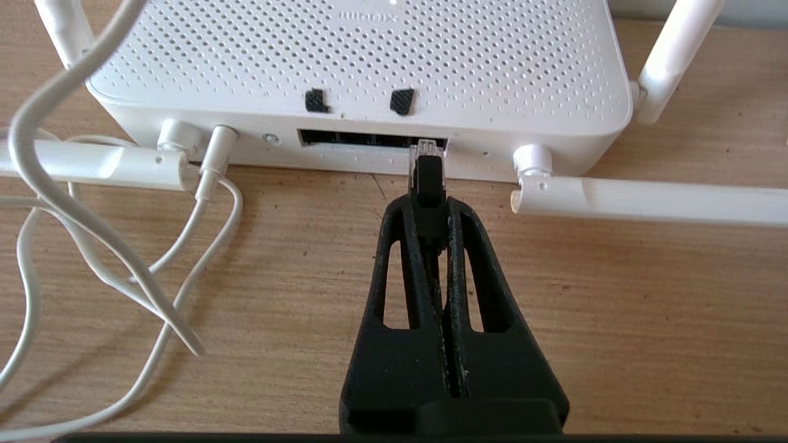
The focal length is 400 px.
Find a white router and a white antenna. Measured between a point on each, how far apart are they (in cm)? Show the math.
White router: at (340, 79), depth ≈ 13.9 cm
White antenna: at (652, 83), depth ≈ 14.9 cm
Offset in the image plane ≈ 11.6 cm
Depth offset = 14.9 − 13.9 = 1.0 cm
Straight-line distance = √(offset in the image plane² + depth offset²) = √(11.6² + 1.0²) = 11.6 cm
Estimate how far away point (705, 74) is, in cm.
19.5
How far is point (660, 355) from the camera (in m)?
0.137
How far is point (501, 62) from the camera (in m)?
0.143
